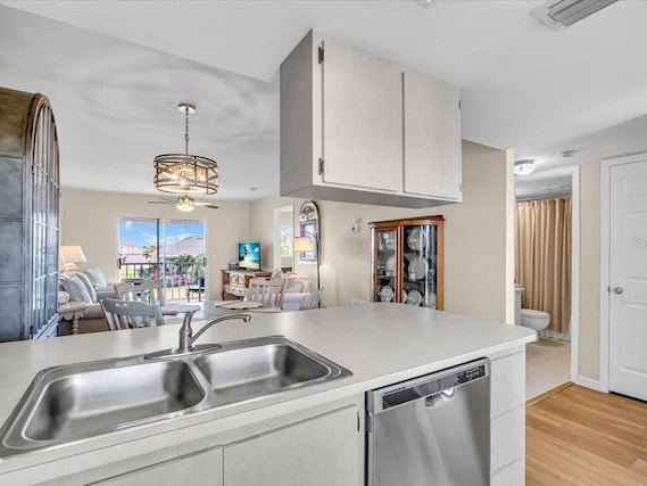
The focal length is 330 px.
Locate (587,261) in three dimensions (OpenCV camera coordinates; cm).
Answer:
(258, 18, 325)

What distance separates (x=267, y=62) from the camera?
1.60 m

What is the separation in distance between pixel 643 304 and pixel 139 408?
383 cm

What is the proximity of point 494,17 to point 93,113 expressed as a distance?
298cm

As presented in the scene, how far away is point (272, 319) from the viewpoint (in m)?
1.91

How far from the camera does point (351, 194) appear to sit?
168 cm

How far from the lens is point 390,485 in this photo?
109 centimetres

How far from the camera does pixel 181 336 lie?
126 centimetres

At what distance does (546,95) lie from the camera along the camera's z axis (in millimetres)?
1874

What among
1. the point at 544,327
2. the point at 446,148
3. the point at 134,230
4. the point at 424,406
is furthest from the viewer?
the point at 134,230

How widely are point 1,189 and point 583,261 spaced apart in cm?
437

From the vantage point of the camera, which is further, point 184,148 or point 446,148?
point 184,148

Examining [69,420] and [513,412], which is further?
[513,412]

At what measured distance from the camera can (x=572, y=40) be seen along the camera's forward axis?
140 cm

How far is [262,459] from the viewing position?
87cm

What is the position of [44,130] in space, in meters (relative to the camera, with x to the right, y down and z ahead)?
(-1.55, -0.63, 1.87)

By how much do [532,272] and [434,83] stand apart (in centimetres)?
452

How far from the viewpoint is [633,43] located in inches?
55.3

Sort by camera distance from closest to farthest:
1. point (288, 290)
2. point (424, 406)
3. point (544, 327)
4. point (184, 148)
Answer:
point (424, 406), point (184, 148), point (544, 327), point (288, 290)

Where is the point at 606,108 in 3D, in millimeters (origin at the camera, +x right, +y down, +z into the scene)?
(1741, -825, 2042)

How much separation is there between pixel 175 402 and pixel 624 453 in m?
2.77

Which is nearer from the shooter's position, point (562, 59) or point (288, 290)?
point (562, 59)

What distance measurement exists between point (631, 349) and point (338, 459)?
3.33 metres
